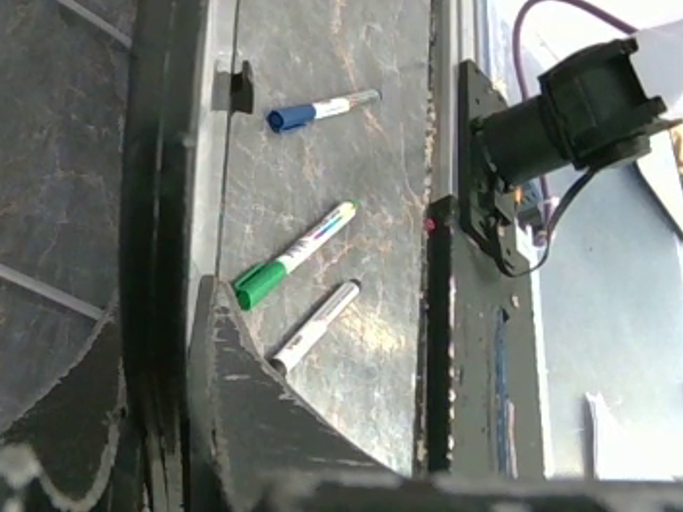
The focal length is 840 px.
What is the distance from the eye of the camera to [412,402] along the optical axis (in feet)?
1.745

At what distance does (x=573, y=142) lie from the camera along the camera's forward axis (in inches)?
26.44

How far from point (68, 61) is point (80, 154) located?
0.159ft

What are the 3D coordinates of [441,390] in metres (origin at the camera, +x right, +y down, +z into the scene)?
(0.059, 0.084, 0.557)

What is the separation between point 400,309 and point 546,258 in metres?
0.269

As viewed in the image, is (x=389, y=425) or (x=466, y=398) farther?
(x=466, y=398)

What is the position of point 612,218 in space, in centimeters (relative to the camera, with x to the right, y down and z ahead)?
(29.0, -4.4, 99.7)

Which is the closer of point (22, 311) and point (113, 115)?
point (22, 311)

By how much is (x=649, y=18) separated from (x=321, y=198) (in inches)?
25.07

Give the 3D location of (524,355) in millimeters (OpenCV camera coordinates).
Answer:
(132, 73, 672)

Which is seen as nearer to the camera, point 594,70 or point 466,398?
point 466,398

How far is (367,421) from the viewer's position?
1.591ft

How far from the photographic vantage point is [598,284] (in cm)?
88.5

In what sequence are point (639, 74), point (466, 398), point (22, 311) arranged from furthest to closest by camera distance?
point (639, 74) → point (466, 398) → point (22, 311)

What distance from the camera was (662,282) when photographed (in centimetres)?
106.9

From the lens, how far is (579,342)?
0.782 meters

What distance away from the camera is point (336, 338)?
0.487 meters

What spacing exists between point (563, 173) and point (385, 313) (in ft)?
1.330

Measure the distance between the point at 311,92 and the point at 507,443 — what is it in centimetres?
26.7

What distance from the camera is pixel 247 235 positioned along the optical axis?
44.8cm

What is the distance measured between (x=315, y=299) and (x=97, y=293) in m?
0.158

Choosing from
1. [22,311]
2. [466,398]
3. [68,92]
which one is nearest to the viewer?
[22,311]

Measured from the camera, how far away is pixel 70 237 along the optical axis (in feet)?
1.134
